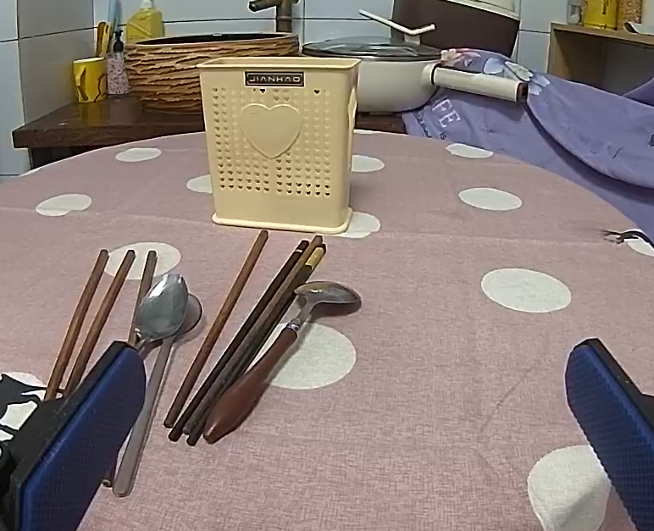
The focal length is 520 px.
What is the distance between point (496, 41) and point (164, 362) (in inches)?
41.61

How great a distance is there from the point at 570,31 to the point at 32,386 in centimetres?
136.3

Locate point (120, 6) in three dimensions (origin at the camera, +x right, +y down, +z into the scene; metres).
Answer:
(-0.570, -0.679, 1.201)

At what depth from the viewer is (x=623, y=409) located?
0.08 metres

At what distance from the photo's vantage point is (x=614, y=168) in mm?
720

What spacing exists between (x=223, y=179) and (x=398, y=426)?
305 millimetres

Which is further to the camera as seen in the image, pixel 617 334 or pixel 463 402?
pixel 617 334

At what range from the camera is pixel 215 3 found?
1214mm

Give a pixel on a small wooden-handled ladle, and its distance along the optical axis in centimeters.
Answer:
(290, 341), 31.7 centimeters

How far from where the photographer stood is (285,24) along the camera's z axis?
1.17 m

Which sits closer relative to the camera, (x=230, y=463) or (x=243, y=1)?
(x=230, y=463)

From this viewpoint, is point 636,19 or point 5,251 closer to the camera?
point 5,251

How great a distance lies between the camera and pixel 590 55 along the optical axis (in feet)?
4.14

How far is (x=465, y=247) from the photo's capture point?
1.486 ft

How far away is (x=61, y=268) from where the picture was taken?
1.356 feet

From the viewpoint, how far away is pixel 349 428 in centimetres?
26.5

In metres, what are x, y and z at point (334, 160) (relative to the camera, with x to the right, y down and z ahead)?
(0.006, -0.092, 0.451)

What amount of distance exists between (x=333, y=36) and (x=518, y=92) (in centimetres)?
63.3
